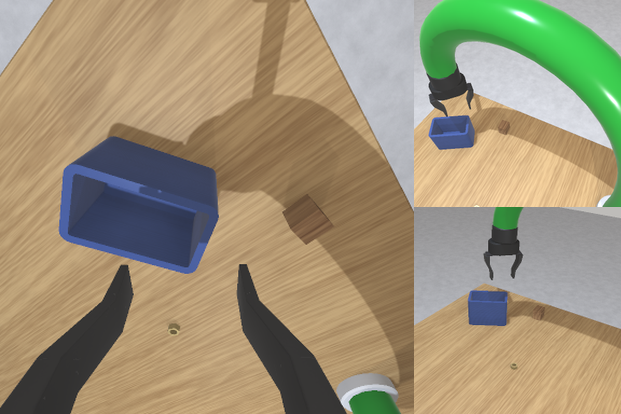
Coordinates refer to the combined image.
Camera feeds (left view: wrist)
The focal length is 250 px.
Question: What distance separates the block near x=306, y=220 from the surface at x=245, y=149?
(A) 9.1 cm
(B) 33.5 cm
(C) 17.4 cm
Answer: (A)

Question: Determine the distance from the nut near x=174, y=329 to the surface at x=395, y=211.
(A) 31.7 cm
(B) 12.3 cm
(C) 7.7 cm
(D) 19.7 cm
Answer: (A)

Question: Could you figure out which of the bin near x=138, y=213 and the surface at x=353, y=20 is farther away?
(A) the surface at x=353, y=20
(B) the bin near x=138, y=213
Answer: (A)

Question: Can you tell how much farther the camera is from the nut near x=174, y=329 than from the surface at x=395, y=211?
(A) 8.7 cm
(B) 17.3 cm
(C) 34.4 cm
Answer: (A)

